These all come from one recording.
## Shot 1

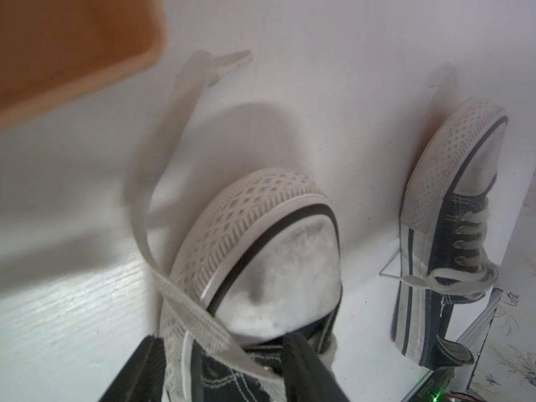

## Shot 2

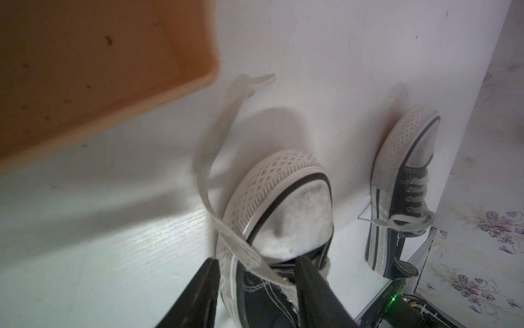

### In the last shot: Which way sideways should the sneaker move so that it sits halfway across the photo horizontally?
left

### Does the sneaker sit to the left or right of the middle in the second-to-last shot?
right

